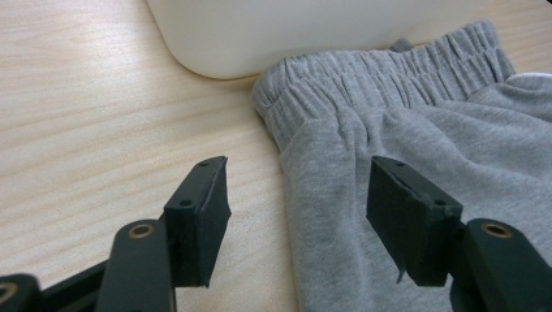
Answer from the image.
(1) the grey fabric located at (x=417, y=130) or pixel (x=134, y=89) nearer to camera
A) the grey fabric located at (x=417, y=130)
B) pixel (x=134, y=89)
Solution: A) the grey fabric located at (x=417, y=130)
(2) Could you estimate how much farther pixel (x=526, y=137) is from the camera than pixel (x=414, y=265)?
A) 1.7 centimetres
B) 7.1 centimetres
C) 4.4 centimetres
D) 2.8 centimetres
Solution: B) 7.1 centimetres
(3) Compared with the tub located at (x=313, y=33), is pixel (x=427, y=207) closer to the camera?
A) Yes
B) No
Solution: A) Yes
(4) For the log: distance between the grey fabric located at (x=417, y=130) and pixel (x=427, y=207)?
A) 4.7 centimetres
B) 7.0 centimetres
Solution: B) 7.0 centimetres
